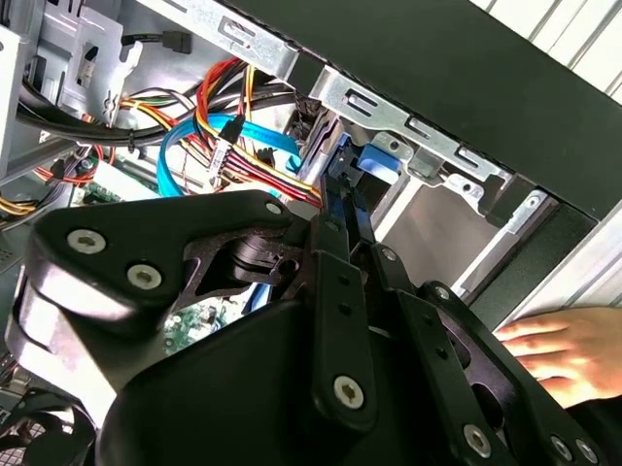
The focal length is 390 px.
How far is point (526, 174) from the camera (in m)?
0.141
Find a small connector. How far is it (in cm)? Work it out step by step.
Location: (178, 41)
Edge pixels: (162, 42), (191, 42)
Span in pixels = 191 - 162 = 29 px
Real span ≈ 2.0 cm
Distance from the camera = focal length · real span / span in pixels = 390 · 2.0 / 29 = 26.9 cm
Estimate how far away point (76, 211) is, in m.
0.075
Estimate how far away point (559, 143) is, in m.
0.135
